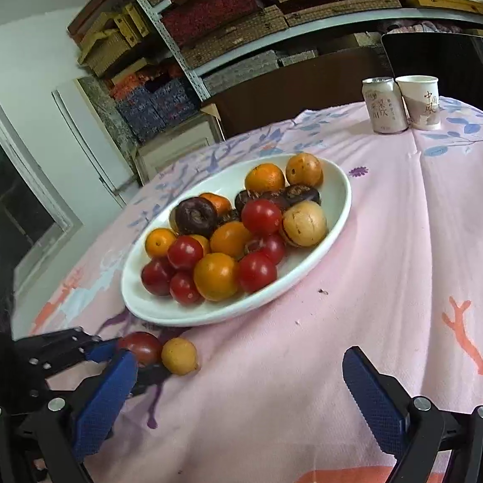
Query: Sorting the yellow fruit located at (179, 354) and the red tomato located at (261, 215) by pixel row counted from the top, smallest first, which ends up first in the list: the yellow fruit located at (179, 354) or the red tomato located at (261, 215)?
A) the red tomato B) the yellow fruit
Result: A
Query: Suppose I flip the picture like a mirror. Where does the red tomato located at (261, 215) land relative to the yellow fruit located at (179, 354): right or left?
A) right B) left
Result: B
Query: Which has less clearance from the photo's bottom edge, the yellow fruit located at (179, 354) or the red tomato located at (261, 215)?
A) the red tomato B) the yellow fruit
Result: B
